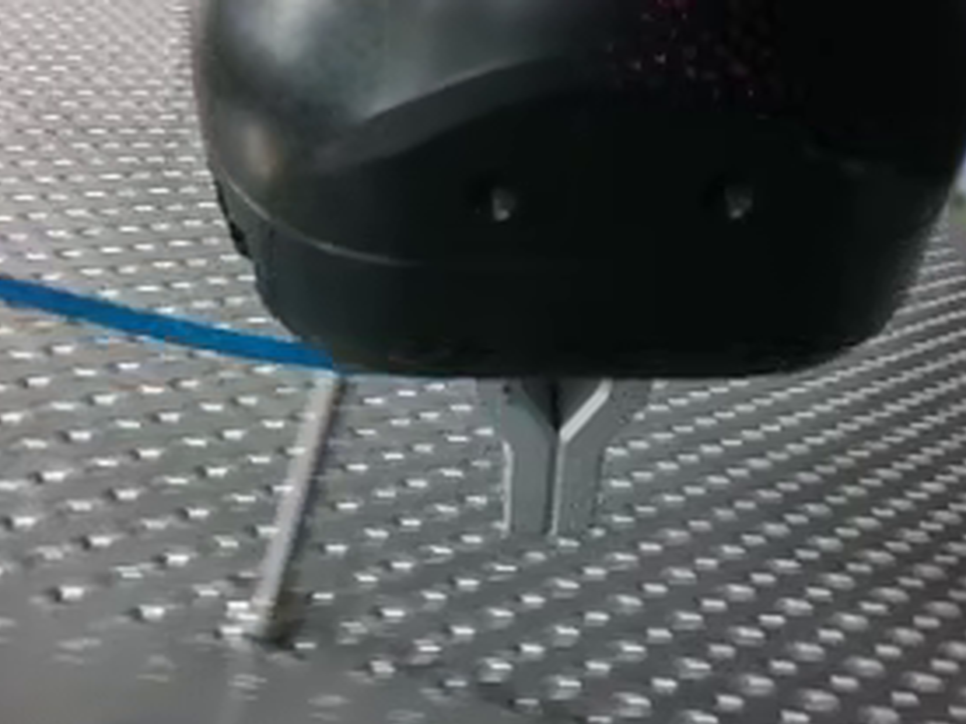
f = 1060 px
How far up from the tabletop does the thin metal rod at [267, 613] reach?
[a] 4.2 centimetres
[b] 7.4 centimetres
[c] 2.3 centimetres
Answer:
[b]
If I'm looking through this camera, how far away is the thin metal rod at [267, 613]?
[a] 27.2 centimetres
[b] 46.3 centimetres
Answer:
[a]
